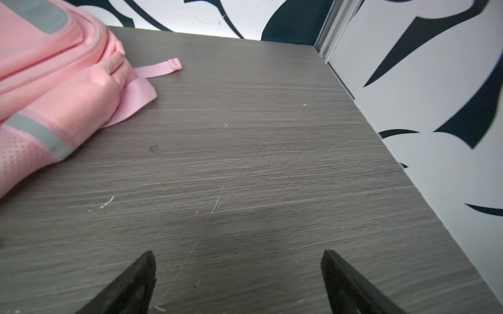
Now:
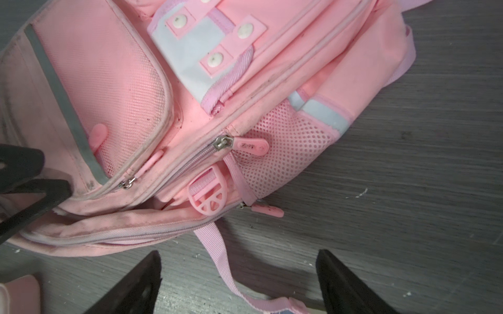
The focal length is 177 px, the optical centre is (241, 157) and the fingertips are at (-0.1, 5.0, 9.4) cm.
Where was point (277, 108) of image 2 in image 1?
out of view
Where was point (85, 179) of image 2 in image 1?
out of view
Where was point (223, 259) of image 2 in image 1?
out of view
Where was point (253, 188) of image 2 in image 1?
out of view
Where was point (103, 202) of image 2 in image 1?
out of view
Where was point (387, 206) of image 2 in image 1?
[130, 208]
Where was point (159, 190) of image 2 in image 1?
out of view
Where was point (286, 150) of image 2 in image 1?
out of view
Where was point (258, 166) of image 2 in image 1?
out of view
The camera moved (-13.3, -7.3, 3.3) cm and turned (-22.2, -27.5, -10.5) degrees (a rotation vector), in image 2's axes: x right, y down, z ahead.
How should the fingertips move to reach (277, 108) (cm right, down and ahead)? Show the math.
Match in image 1: out of view, so can't triangulate
Depth by eye ≈ 13.3 cm
Right of the camera ≈ 2.7 cm
Down from the camera ≈ -3.5 cm
Offset = (right, down, depth) - fingertips = (2.7, -3.5, 13.3) - (-0.1, 5.0, 9.4) = (2.8, -8.5, 3.9) cm
Between the fingers? no
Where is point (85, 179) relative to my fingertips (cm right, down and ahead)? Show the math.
Match in image 1: out of view, so can't triangulate
Depth by eye ≈ 15.1 cm
Right of the camera ≈ -13.4 cm
Down from the camera ≈ 1.7 cm
Offset = (right, down, depth) - fingertips = (-13.4, 1.7, 15.1) - (-0.1, 5.0, 9.4) = (-13.3, -3.3, 5.7) cm
Between the fingers? no
